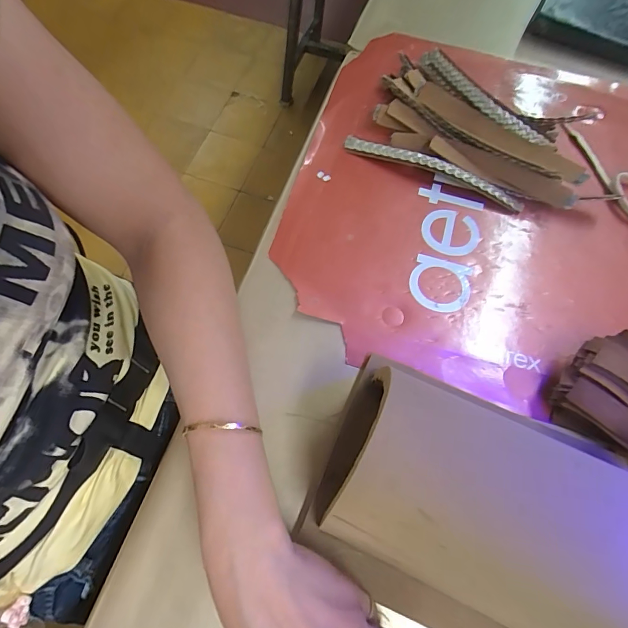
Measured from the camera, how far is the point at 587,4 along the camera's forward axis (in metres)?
0.49

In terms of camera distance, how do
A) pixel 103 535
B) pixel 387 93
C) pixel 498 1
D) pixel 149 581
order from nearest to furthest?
pixel 149 581
pixel 103 535
pixel 387 93
pixel 498 1

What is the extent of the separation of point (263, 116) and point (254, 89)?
0.354 ft

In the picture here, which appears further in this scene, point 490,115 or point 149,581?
point 490,115

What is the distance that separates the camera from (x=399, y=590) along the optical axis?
26.5 centimetres

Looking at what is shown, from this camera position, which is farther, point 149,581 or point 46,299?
point 149,581

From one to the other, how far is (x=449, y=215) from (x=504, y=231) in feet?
0.18

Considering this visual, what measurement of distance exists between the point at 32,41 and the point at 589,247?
17.74 inches

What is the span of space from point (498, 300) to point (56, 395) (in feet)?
1.16

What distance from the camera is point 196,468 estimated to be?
0.759 ft

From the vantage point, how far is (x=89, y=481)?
0.30 meters

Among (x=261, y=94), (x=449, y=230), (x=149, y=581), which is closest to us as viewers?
(x=149, y=581)

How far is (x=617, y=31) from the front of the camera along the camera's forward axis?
18.70 inches

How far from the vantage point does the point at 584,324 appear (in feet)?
1.16

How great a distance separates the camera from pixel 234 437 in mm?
235

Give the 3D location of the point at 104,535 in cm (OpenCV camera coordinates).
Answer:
(-17.2, 18.2, 32.6)

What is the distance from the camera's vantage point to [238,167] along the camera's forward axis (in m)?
1.27

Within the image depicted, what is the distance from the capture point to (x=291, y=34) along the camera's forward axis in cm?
123.8

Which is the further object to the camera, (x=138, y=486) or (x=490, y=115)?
(x=490, y=115)

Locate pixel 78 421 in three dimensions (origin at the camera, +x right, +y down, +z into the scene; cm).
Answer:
(-16.0, 7.3, 27.0)

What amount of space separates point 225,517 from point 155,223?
18.0 centimetres

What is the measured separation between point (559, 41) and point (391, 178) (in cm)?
30.5

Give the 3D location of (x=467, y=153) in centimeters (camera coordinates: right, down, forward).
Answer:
(15.3, -16.1, 39.8)
